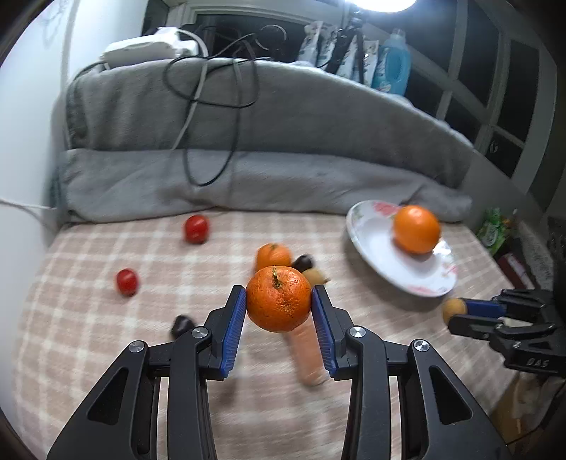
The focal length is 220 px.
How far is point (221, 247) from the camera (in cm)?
24.0
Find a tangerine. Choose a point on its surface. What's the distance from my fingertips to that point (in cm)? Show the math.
Where the fingertips would meet: at (278, 291), depth: about 13.1 cm
Tangerine: at (278, 293), depth: about 11.4 cm
Forward = object depth - fingertip depth = 11.4 - 13.1 = -1.7 cm
Right of the fingertips: about 0.0 cm
Down from the fingertips: about -0.4 cm
Straight-line distance = sqrt(forward^2 + right^2 + down^2) = sqrt((-1.7)^2 + 0.0^2 + (-0.4)^2) = 1.7 cm
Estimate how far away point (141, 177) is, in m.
0.240
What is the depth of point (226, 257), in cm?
23.0
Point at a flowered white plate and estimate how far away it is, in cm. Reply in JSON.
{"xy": [429, 275], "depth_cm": 24.4}
